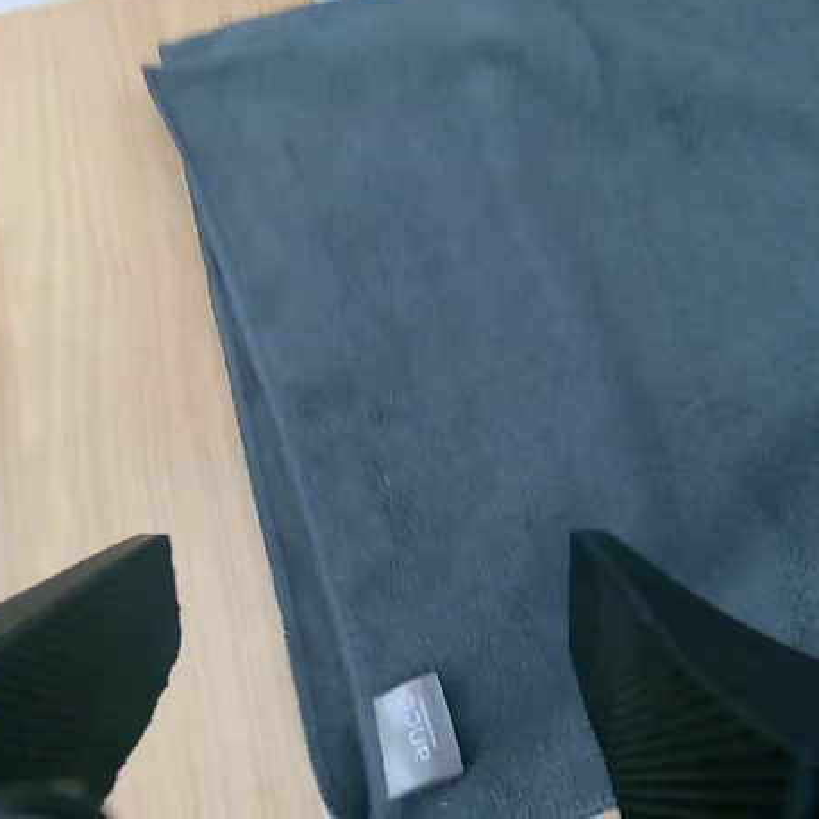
will need to grip the small grey label, how wide is it
Answer in cm. No need to be exact. -> 3
